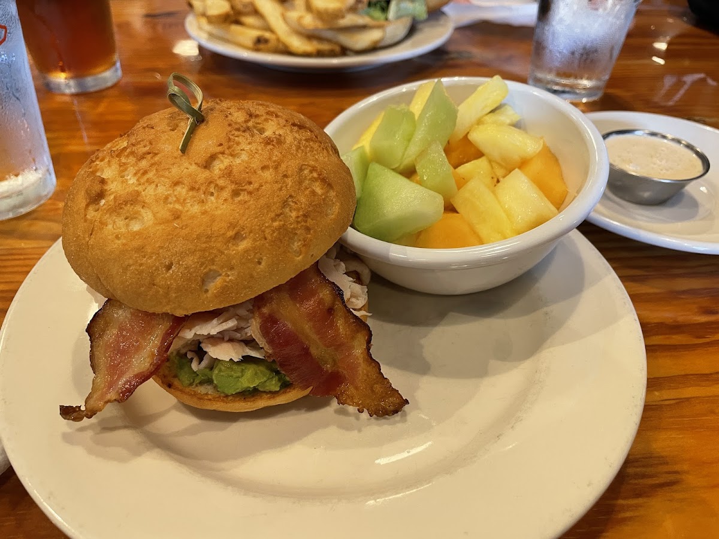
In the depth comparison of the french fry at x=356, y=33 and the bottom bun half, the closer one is the bottom bun half.
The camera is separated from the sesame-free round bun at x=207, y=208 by 29.6 centimetres.
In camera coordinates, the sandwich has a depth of 29.6 centimetres.
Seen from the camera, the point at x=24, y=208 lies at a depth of 46.2 centimetres.
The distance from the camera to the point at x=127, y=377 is 30.7 centimetres.
